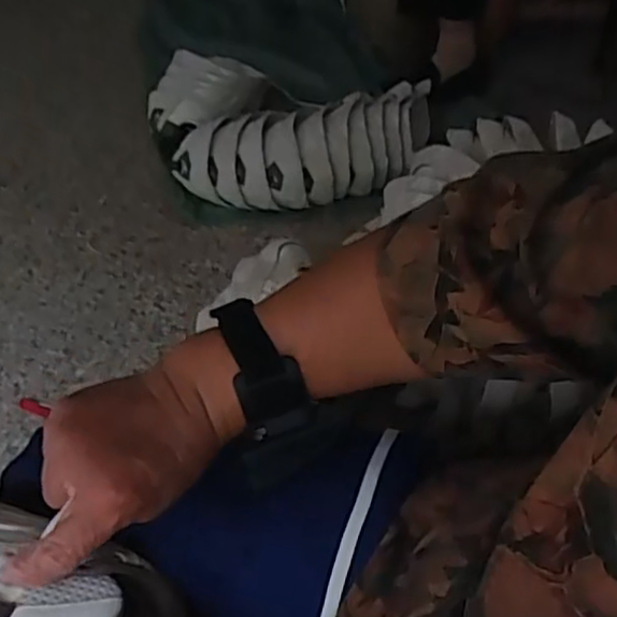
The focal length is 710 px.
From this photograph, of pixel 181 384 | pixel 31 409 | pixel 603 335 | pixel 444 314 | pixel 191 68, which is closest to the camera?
pixel 603 335

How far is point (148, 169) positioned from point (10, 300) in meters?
0.333

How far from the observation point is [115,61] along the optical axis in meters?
1.538

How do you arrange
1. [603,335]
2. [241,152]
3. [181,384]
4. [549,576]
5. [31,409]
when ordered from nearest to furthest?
[549,576] < [603,335] < [181,384] < [31,409] < [241,152]

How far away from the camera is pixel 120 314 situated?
105.6 centimetres

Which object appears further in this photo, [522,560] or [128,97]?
[128,97]

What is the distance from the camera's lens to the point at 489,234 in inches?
12.59

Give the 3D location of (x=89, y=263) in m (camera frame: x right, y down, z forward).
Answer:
(-0.345, -0.070, 1.121)

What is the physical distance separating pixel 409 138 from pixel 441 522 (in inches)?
34.93

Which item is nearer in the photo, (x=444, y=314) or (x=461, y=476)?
(x=444, y=314)

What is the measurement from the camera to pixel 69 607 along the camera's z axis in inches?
13.74

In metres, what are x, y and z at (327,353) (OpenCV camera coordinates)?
(0.010, 0.024, 0.379)

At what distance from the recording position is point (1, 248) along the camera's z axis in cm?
114.1

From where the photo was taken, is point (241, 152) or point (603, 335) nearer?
point (603, 335)

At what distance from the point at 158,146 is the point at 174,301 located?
0.315 m

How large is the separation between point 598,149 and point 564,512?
15.5cm

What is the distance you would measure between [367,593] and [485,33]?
115.3 centimetres

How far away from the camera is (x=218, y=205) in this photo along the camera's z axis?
3.827ft

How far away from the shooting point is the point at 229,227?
1165 mm

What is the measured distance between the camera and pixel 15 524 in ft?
1.282

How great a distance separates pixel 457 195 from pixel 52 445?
0.763 feet

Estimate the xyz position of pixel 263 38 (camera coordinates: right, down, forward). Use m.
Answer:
(-0.089, -0.542, 1.441)

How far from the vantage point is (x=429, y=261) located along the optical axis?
333 mm
